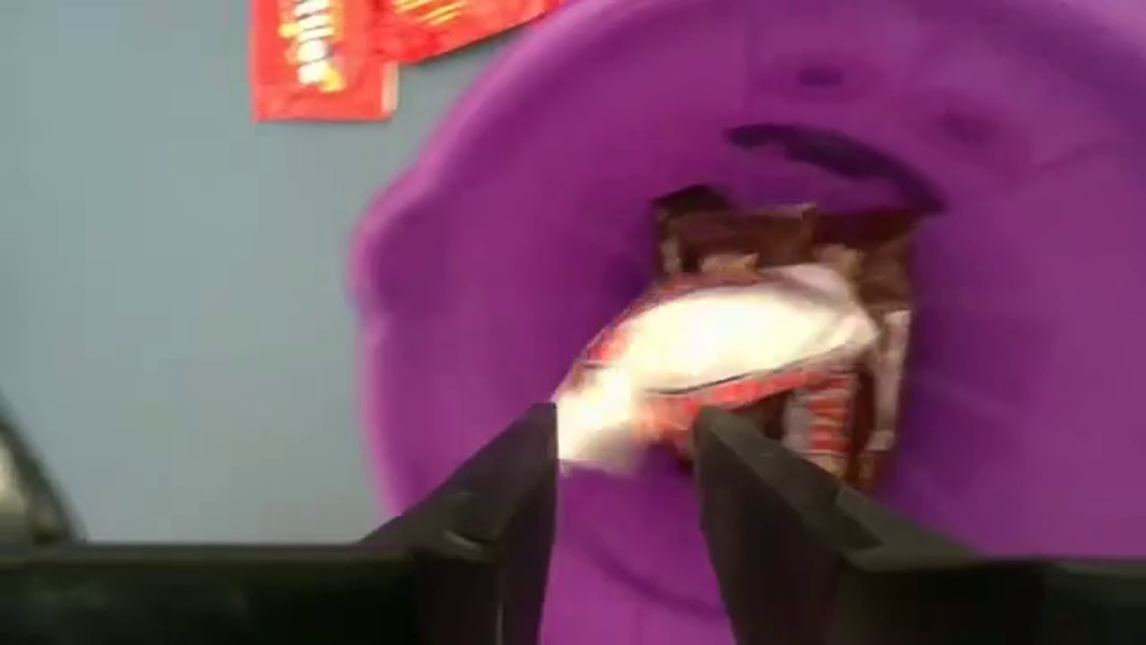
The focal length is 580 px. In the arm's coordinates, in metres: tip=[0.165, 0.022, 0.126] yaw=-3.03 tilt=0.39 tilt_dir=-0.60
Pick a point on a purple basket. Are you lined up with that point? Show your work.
Purple basket: at (980, 92)
Where the gripper would land: (656, 393)
Gap right in the picture: about 0.060 m
Gap up in the picture: about 0.063 m
Picture right, in the arm's axes = (cos(yaw), sin(yaw)) = (cos(-3.03), sin(-3.03)) = (-0.994, -0.111)
Picture up, in the arm's axes = (-sin(yaw), cos(yaw)) = (0.111, -0.994)
Move = gap right * picture right + gap up * picture up = 0.060 * (-0.994, -0.111) + 0.063 * (0.111, -0.994) = (-0.053, -0.069) m
New position = tip + move = (0.165, 0.022) + (-0.053, -0.069) = (0.112, -0.047) m
Length of the move = sqrt((-0.053)^2 + (-0.069)^2) = 0.087 m
Lined up (within 0.02 m)? 0.087 >= 0.02, so no
